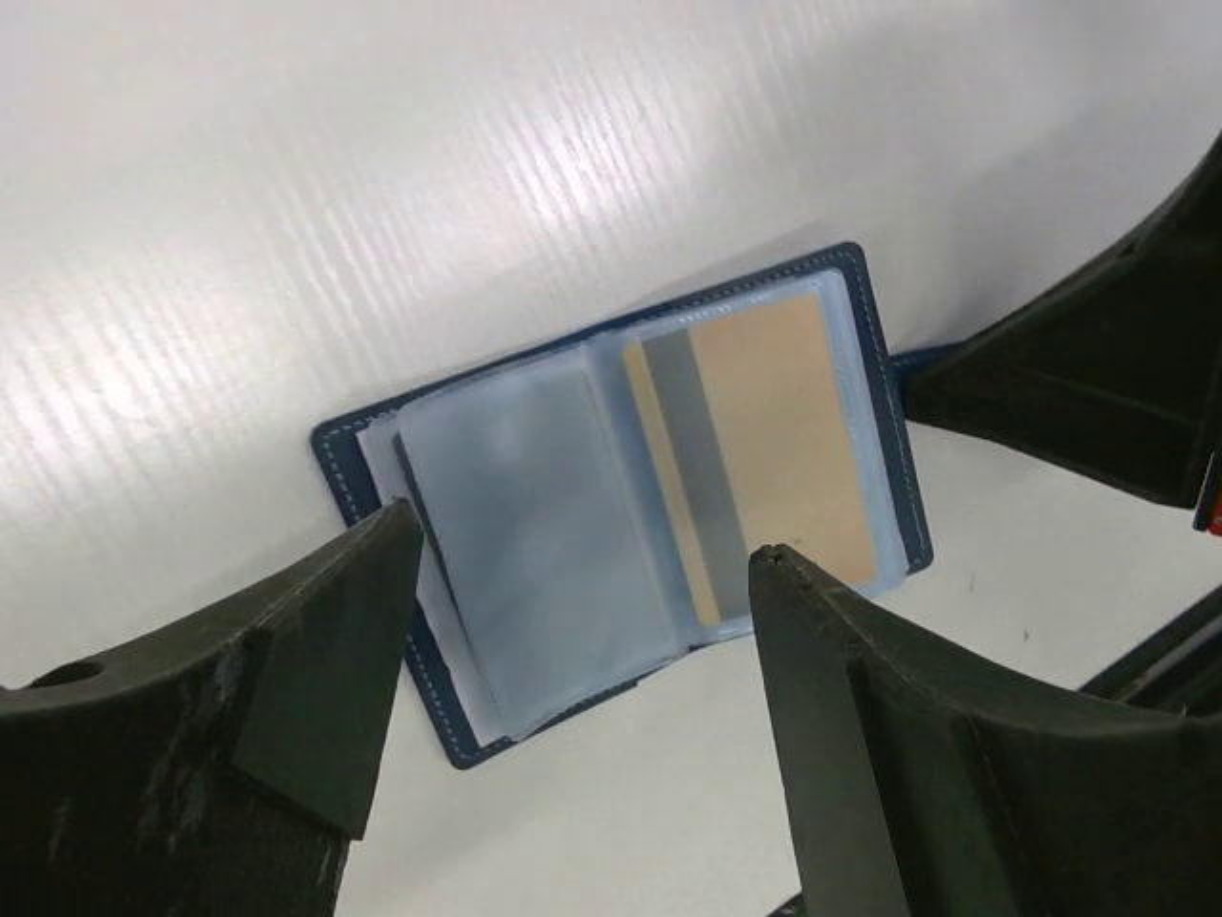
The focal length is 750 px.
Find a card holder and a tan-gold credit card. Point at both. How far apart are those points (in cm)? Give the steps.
Card holder: pixel (596, 478), depth ≈ 20.3 cm
Tan-gold credit card: pixel (736, 392), depth ≈ 20.6 cm
Offset across the image ≈ 4.5 cm
Depth offset = 20.6 − 20.3 = 0.3 cm
Total distance = √(offset across the image² + depth offset²) = √(4.5² + 0.3²) = 4.5 cm
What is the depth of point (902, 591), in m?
0.255
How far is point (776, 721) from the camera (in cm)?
13.2
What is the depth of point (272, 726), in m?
0.088
